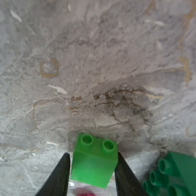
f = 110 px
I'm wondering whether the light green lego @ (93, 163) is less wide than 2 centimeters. No
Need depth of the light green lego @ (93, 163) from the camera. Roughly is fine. 8 centimeters
